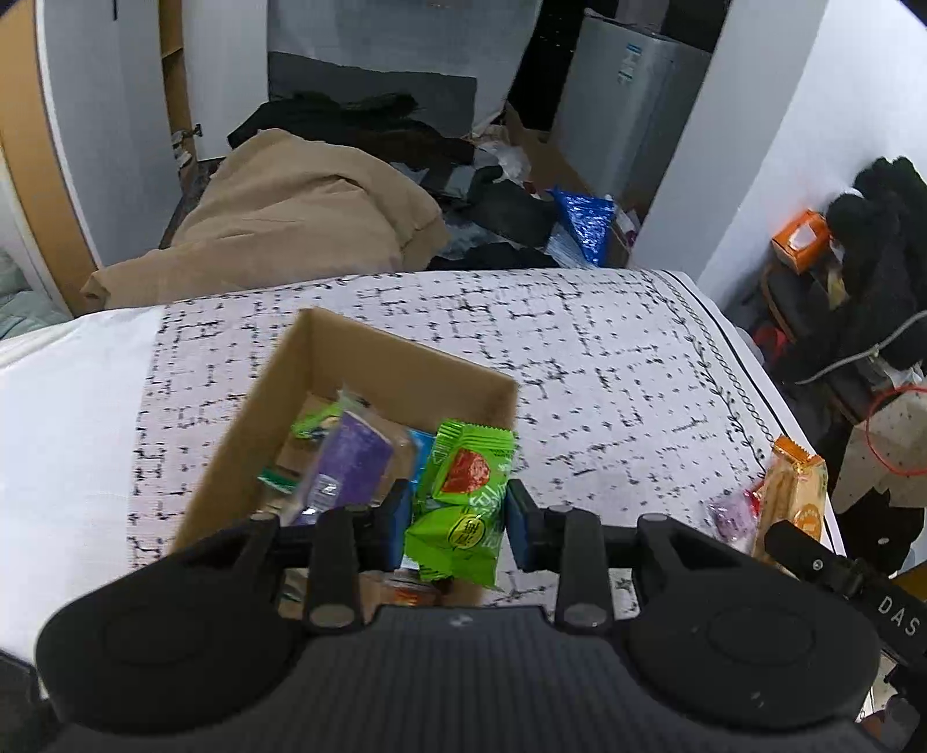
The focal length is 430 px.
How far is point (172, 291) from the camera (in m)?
0.493
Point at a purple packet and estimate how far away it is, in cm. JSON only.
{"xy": [352, 461], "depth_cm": 26.8}
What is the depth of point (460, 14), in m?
1.231
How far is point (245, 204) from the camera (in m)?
0.633
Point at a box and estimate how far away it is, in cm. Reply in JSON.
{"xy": [416, 385], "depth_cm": 30.2}
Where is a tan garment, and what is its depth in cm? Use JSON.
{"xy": [291, 207], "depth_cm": 58.8}
